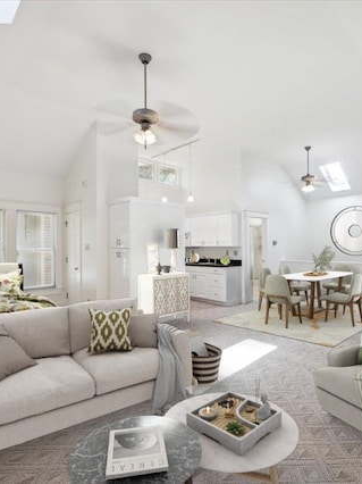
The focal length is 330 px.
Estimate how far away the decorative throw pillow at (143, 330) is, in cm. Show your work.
Opposite edges: (142, 313), (142, 347)
True span ~ 32.0 cm
Span in the image = 347 - 313 = 34 px
Distance = focal length * true span / span in the image = 330 * 32.0 / 34 = 310.6 cm
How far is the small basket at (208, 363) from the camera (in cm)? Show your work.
Opposite edges: (206, 342), (206, 384)
True span ~ 40.9 cm
Span in the image = 384 - 342 = 42 px
Distance = focal length * true span / span in the image = 330 * 40.9 / 42 = 321.4 cm
